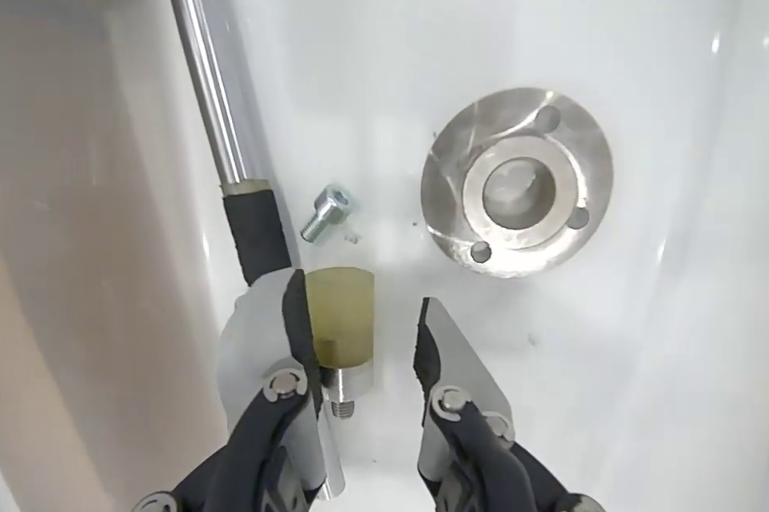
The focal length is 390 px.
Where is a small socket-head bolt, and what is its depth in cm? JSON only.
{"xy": [331, 211], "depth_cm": 14.0}
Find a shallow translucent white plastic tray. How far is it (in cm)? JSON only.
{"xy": [710, 280], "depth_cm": 11.6}
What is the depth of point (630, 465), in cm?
14.6
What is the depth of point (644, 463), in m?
0.144
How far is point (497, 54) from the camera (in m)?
0.111
